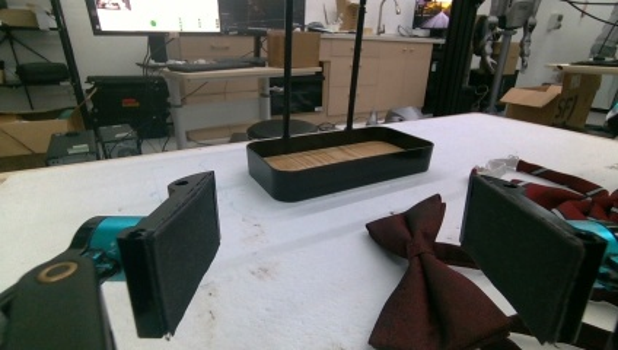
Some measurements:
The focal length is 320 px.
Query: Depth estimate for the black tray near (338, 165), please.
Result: Approximately 297 mm.
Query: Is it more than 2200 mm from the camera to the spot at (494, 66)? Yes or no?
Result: Yes.
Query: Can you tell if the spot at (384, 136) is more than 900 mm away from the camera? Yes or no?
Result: No.
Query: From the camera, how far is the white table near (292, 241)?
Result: Approximately 234 mm.
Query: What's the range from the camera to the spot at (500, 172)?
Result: Maybe 366 mm.
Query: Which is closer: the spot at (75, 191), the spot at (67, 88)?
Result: The spot at (75, 191) is closer to the camera.
